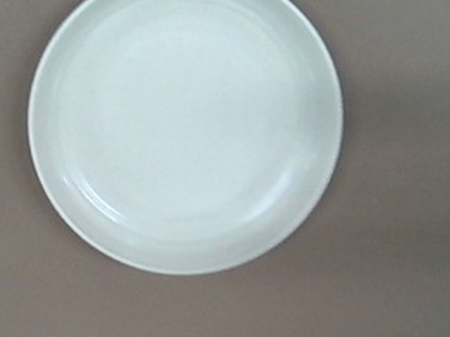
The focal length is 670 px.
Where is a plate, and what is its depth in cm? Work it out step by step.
Position in the image: (186, 117)
Opposite edges: (30, 119), (340, 119)
Span in the image = 340 - 30 = 310 px
True span ~ 19.6 cm
Depth = focal length * true span / span in the image = 670 * 19.6 / 310 = 42.4 cm
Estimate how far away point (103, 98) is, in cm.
42.9
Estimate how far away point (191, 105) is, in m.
0.434
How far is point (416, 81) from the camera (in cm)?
43.8
